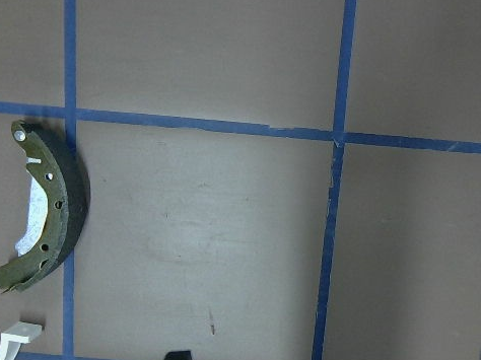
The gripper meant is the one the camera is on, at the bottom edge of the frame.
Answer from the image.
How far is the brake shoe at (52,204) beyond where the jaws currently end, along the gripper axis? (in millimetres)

Approximately 254 mm.

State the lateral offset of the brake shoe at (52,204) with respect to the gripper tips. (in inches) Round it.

Looks like 9 in to the left.

